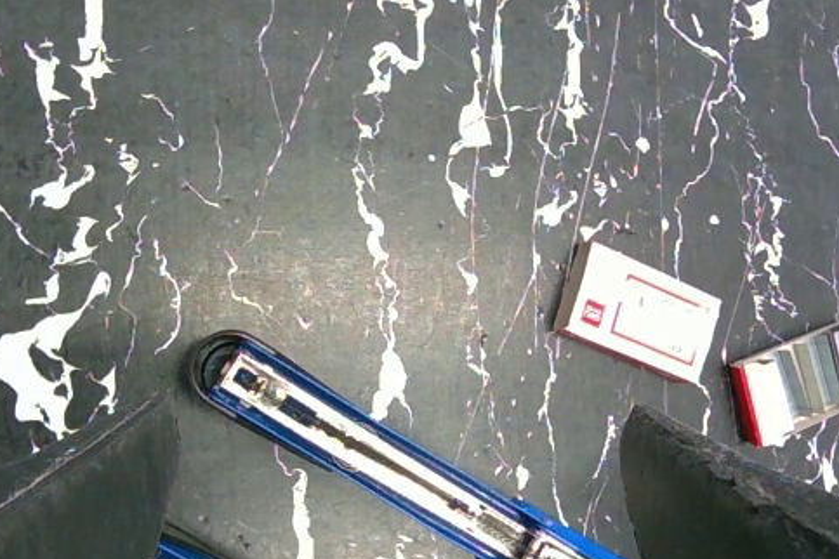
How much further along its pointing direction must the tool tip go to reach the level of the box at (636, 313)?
0.12 metres
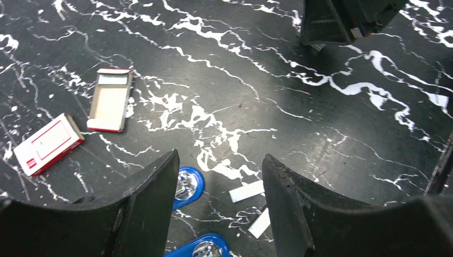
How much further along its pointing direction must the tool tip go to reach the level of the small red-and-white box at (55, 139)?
0.07 metres
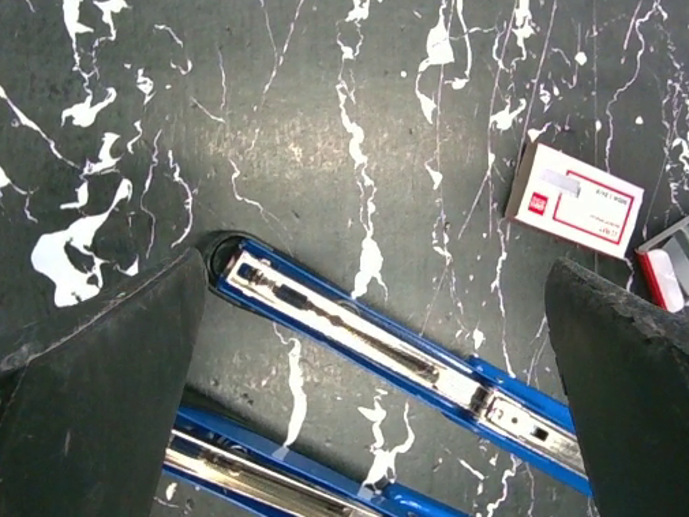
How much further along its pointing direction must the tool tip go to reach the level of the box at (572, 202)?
0.10 metres
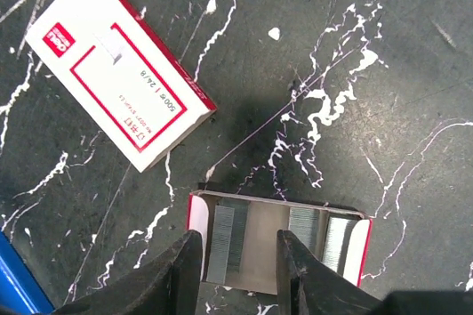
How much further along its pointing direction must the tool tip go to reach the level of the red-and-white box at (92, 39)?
0.06 metres
